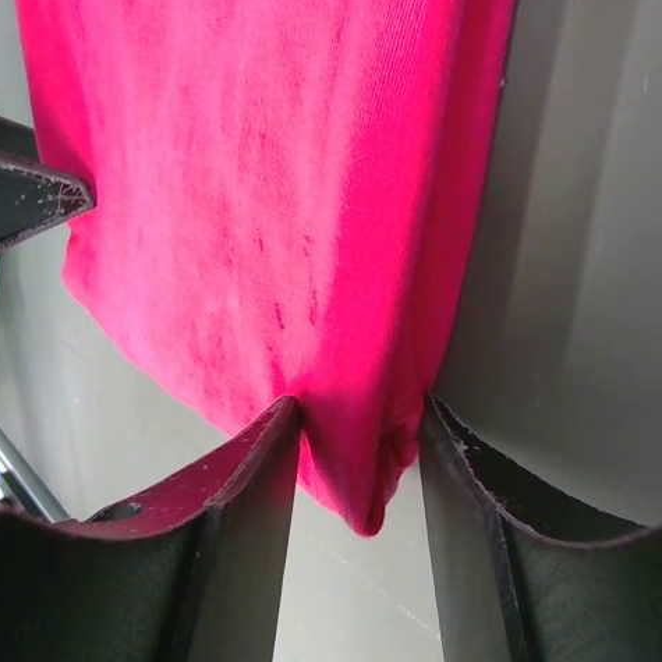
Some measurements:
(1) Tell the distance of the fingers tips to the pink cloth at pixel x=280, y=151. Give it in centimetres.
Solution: About 7.0 centimetres.
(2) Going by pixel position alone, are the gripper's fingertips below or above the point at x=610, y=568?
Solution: Above.
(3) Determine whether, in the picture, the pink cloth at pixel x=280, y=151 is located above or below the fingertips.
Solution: Above.
